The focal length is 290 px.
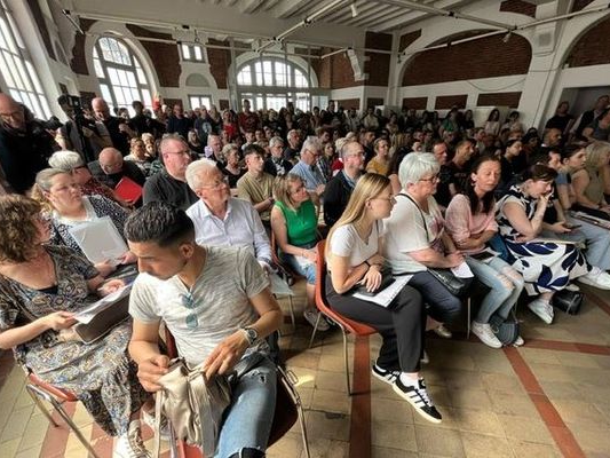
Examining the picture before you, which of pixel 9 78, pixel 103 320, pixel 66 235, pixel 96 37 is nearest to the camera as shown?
pixel 103 320

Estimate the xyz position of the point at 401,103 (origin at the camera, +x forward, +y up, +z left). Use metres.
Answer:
(10.83, 4.78, -3.69)

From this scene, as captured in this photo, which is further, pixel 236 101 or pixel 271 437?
pixel 236 101

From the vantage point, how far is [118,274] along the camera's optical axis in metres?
1.66

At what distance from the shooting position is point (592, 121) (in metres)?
5.64

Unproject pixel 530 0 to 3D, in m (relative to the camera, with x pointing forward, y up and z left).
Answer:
(5.72, 4.71, -4.66)

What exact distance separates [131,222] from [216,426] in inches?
28.9

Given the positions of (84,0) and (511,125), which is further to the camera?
(511,125)

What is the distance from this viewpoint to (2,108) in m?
2.67

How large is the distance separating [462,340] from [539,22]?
7387 mm

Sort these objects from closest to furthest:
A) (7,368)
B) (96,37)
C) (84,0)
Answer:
(7,368) < (84,0) < (96,37)

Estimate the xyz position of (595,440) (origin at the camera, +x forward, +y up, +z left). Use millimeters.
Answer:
(1447, -1115, -1538)

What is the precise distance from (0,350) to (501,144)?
6935mm

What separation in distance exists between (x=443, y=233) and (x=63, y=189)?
2398 mm

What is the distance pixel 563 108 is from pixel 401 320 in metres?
7.78

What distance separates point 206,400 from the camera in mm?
950

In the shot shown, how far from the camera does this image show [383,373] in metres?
1.80

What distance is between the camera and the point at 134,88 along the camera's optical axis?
1194 centimetres

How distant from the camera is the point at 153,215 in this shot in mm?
930

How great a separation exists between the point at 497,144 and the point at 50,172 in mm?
6088

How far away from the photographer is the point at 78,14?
566 centimetres

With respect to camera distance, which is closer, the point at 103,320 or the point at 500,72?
the point at 103,320

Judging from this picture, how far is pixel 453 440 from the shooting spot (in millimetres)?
1488
